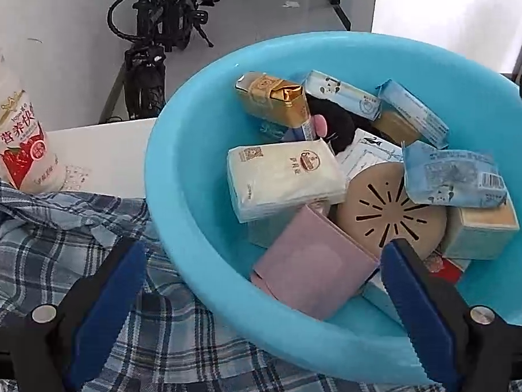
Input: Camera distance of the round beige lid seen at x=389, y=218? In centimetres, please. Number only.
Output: 23.0
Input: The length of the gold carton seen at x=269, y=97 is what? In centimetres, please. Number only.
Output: 5.8
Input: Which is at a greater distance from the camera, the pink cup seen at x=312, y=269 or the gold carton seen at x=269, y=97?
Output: gold carton
